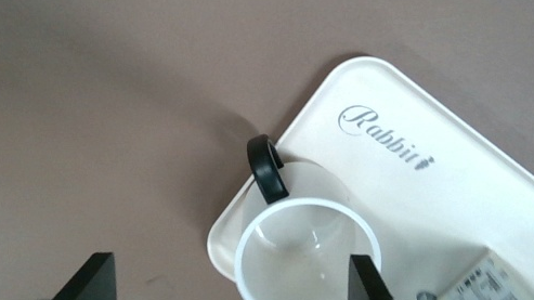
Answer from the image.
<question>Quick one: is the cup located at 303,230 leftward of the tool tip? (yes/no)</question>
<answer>no</answer>
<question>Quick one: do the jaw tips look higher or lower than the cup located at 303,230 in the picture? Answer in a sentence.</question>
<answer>In the picture, the jaw tips appear lower than the cup located at 303,230.</answer>
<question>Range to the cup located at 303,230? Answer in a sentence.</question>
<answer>The camera is 35.5 cm from the cup located at 303,230.</answer>
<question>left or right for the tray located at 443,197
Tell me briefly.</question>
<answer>Right, I think.</answer>
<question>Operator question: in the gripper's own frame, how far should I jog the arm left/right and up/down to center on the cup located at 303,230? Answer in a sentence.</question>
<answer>The sideways and vertical offset from the gripper's axis to the cup located at 303,230 is 4.9 cm right and 4.7 cm down.</answer>
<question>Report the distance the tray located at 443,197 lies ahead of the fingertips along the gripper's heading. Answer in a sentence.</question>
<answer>I'd say 18.8 cm.</answer>
